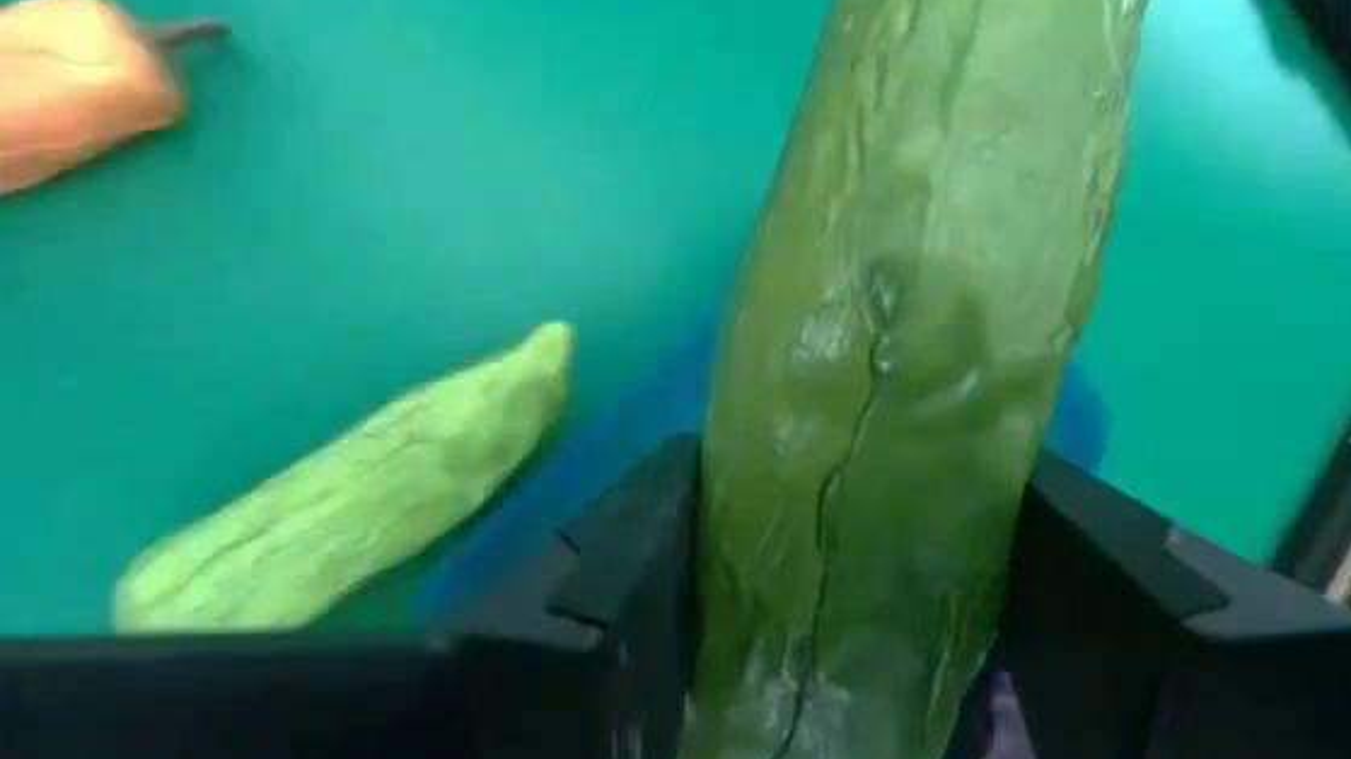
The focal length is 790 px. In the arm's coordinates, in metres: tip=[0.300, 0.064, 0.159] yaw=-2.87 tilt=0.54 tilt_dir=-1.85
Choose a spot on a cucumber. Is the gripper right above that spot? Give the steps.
Cucumber: at (931, 310)
Going straight down, the gripper lands at: (846, 465)
Gap right in the image ≈ -0.003 m
Gap up in the image ≈ 0.019 m
Image right, in the arm's axes = (cos(yaw), sin(yaw)) = (cos(-2.87), sin(-2.87)) = (-0.963, -0.268)
Image up, in the arm's axes = (-sin(yaw), cos(yaw)) = (0.268, -0.963)
Move = gap right × image right + gap up × image up = -0.003 × (-0.963, -0.268) + 0.019 × (0.268, -0.963) = (0.008, -0.017) m
Goal = tip + move = (0.300, 0.064) + (0.008, -0.017) = (0.308, 0.047) m
Length of the move = √(0.008² + (-0.017)²) = 0.019 m
Lined up (within 0.02 m)? 0.019 < 0.02, so yes
